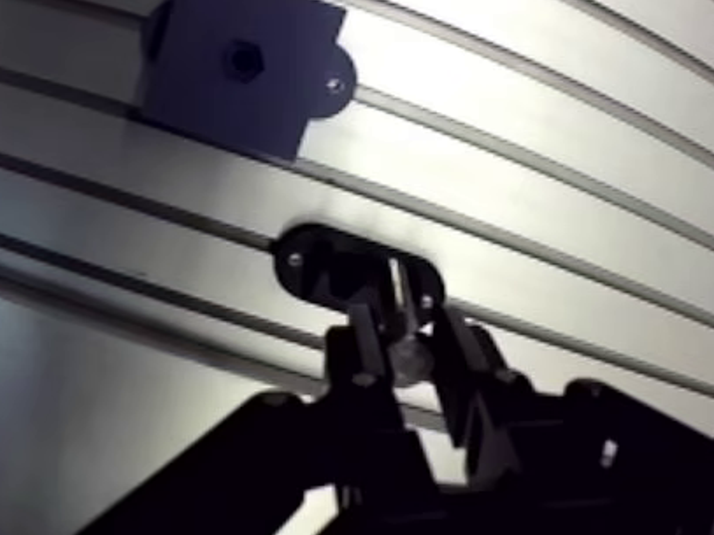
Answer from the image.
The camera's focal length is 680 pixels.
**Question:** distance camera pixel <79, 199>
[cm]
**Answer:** 36.8 centimetres

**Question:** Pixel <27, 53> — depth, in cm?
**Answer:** 33.6 centimetres

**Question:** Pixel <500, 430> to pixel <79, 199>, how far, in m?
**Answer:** 0.318 metres

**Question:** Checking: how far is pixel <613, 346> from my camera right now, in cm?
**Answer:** 43.4 centimetres

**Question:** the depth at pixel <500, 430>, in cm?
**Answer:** 12.1 centimetres

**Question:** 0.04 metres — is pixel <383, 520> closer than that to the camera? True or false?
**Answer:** false

